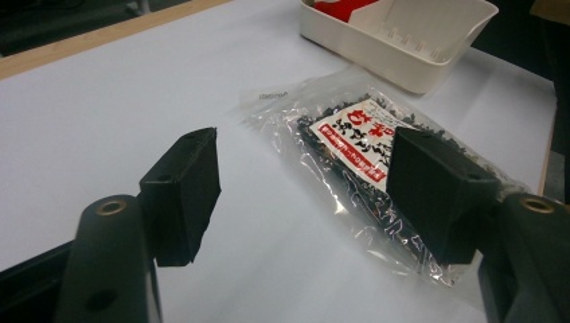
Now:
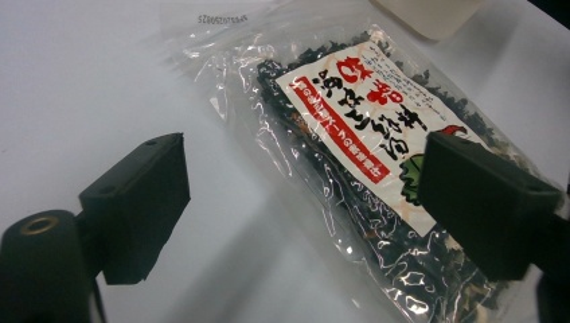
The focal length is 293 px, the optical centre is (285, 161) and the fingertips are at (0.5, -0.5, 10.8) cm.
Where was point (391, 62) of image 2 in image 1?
[386, 111]
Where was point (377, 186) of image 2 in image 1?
[378, 183]
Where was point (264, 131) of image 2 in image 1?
[305, 155]
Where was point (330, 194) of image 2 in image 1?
[347, 188]
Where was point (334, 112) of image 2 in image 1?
[347, 143]
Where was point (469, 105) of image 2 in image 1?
[446, 134]
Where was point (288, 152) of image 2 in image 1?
[321, 167]
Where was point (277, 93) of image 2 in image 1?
[311, 134]
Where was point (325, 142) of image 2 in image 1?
[343, 160]
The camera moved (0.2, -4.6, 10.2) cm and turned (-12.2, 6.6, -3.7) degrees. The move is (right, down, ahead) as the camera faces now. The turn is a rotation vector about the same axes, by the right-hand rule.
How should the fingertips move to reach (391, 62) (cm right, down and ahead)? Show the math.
In image 1: (386, 111)
Lens distortion: small
Corrected for the turn = (386, 111) rotated by (12.2, -6.6, 3.7) degrees = (359, 52)
Shift in x = 359 - 391 = -32 px
Pixels from centre = 359 - 285 = 74 px
Depth = (focal length * move right - pixels from centre * move ahead) / shift = (293 * 0.2 - 74 * 10.2) / (-32) = (58.6 - 754.8) / (-32) = -696.2 / (-32) = 21.8 cm
Right of the camera = (x - centre x) * depth / focal length = (391 - 285) * 21.8 / 293 = 7.9 cm
Down from the camera = (y - centre y) * depth / focal length = (62 - 161) * 21.8 / 293 = -7.4 cm
From the fingertips = (right, down, depth) - fingertips = (7.9, -7.4, 21.8) - (0.5, -0.5, 10.8) = (7.4, -6.9, 11.0) cm
Would the fingertips close on that exact spot? no
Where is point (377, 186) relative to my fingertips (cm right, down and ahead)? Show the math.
In image 1: (378, 183)
Lens distortion: small
Corrected for the turn = (378, 183) rotated by (12.2, -6.6, 3.7) degrees = (343, 125)
Shift in y = 125 - 186 = -61 px
Pixels from centre = 125 - 161 = -36 px
Depth = (focal length * move down - pixels from centre * move ahead) / shift = (293 * (-4.6) - (-36) * 10.2) / (-61) = (-1347.8 - (-367.2)) / (-61) = -980.6 / (-61) = 16.1 cm
Right of the camera = (x - centre x) * depth / focal length = (377 - 285) * 16.1 / 293 = 5.1 cm
Down from the camera = (y - centre y) * depth / focal length = (186 - 161) * 16.1 / 293 = 1.4 cm
From the fingertips = (right, down, depth) - fingertips = (5.1, 1.4, 16.1) - (0.5, -0.5, 10.8) = (4.6, 1.9, 5.3) cm
Would the fingertips close on that exact spot? no
